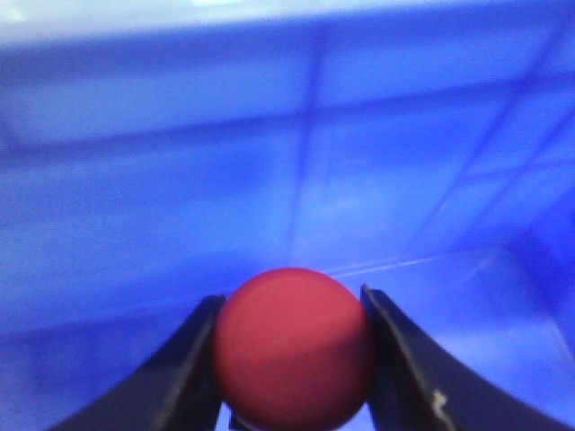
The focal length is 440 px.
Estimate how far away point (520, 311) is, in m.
0.231
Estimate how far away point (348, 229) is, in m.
0.195
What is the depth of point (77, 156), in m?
0.118
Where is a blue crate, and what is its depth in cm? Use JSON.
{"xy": [199, 145], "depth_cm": 12.6}
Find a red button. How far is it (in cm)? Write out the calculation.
Position in the image: (294, 346)
Opposite edges: (214, 349), (375, 349)
Size in pixels = 375 - 214 = 161 px
Physical size ≈ 3.5 cm
Distance from the camera = focal length * physical size / size in pixels = 440 * 3.5 / 161 = 9.6 cm
